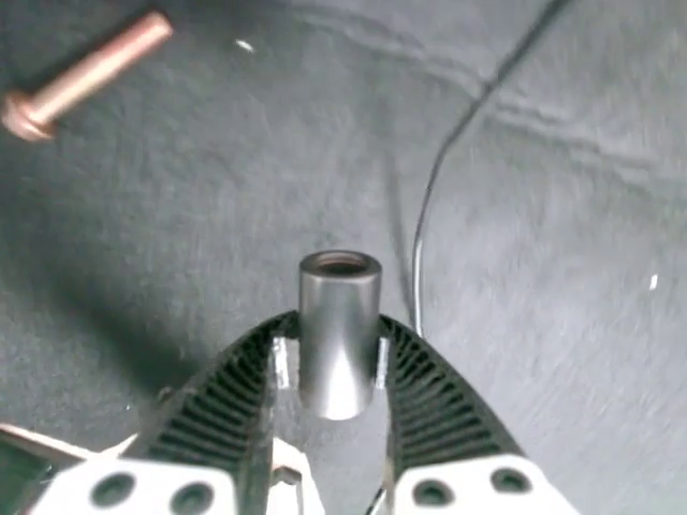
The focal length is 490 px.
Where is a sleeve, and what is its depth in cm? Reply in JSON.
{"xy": [339, 337], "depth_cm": 10.8}
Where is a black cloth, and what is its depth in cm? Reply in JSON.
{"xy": [581, 215], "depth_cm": 23.6}
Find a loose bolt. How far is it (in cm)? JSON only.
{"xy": [83, 72], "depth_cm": 20.9}
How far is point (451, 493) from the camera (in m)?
0.075
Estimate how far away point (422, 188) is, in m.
0.229
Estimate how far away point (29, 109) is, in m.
0.215
